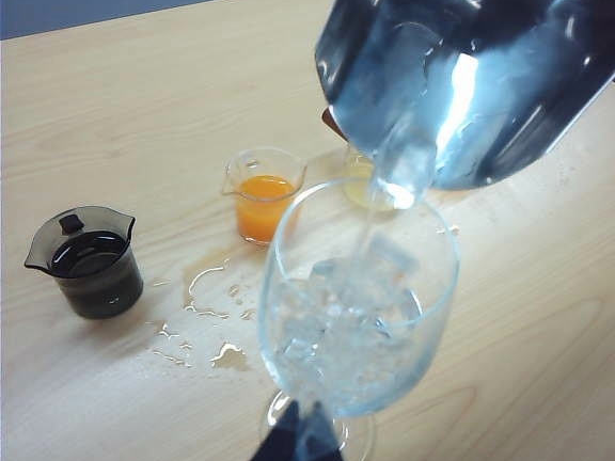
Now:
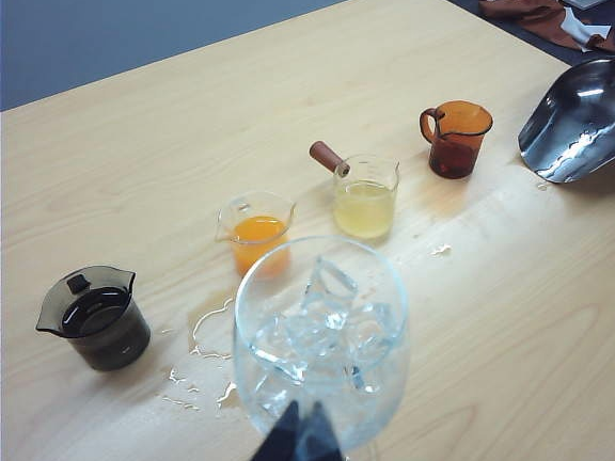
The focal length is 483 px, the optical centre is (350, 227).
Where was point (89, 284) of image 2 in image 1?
[82, 226]
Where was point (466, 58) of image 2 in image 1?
hidden
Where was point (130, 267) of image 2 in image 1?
[129, 212]
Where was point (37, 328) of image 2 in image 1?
[26, 264]
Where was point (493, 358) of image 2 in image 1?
[496, 341]
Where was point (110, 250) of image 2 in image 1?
[104, 196]
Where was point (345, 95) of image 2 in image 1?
hidden
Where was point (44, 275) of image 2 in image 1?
[31, 215]
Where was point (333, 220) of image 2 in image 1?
[340, 189]
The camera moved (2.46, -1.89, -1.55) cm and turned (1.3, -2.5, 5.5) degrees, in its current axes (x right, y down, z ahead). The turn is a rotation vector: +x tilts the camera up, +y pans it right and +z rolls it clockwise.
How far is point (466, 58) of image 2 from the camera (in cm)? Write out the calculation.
Match in image 1: hidden, so can't triangulate
Depth by eye: about 68.3 cm
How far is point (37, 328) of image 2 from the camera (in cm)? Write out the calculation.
Match in image 1: (26, 264)
Lens distortion: small
Without the rotation = (26, 264) rotated by (-1.3, 2.5, -5.5) degrees = (60, 303)
Parallax in y = 303 - 328 = -25 px
Pixels from centre = 303 - 227 = 76 px
Depth = (focal length * move down - pixels from centre * move ahead) / parallax = (483 * (-1.89) - 76 * (-1.55)) / (-25) = (-912.87 - (-117.8)) / (-25) = -795.07 / (-25) = 31.8 cm
